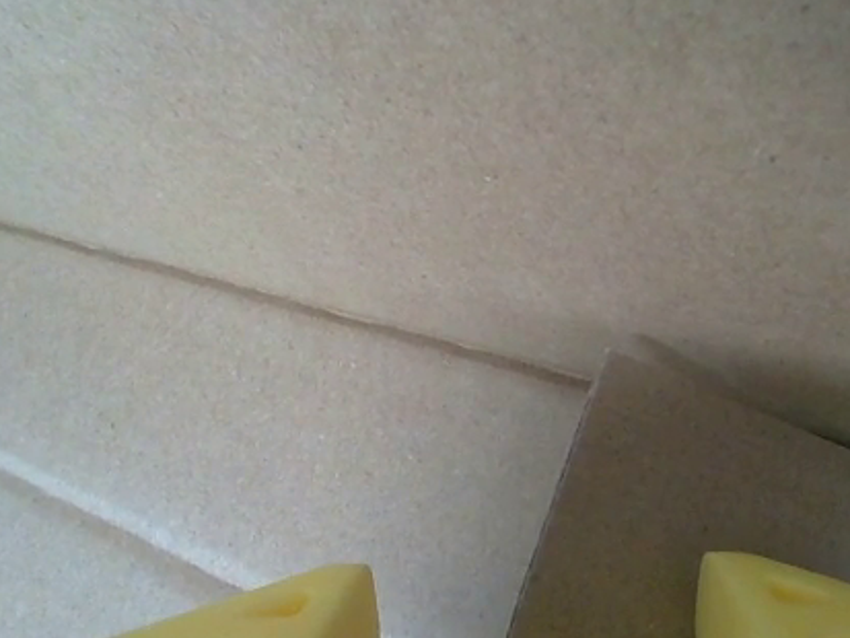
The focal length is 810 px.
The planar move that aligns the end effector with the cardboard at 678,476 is 18 millimeters right and 6 millimeters up.
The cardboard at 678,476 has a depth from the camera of 104 millimeters.
